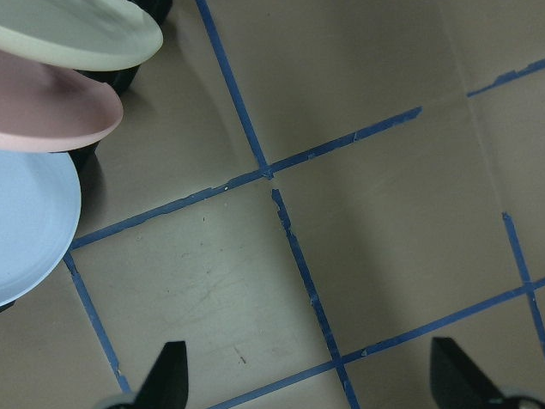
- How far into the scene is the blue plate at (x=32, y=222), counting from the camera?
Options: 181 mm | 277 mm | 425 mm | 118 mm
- 425 mm
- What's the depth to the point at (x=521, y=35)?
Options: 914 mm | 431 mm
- 431 mm
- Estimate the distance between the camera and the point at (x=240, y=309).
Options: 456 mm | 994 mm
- 456 mm
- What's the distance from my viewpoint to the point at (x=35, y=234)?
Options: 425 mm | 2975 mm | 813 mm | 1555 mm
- 425 mm
